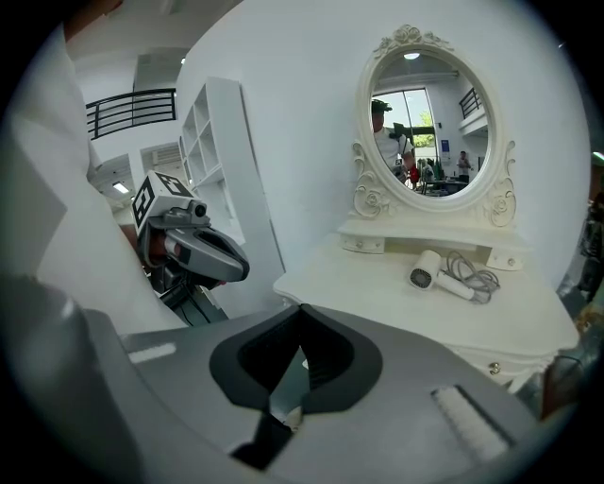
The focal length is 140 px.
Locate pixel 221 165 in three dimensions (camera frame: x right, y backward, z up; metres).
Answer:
(-0.492, -0.740, 0.440)

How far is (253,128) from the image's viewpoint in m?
0.814

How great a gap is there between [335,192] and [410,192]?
1.141 feet

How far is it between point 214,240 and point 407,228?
581 millimetres

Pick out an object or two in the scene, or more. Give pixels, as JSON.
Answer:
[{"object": "tall white shelf", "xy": [218, 162]}]

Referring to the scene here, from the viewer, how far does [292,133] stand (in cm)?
69.1

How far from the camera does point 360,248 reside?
53.3 cm

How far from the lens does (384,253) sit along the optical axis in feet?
1.656

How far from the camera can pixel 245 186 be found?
2.891 ft

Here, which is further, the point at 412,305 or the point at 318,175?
the point at 318,175

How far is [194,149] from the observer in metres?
0.958

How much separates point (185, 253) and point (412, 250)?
2.156 feet

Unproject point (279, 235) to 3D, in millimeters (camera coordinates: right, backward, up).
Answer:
(-178, -1104, 21)

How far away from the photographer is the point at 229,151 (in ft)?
2.489

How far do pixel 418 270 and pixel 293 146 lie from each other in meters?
0.820

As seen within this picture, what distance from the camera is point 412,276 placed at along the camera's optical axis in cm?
32.7

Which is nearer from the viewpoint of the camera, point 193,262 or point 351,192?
point 193,262

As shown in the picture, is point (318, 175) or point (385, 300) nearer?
point (385, 300)
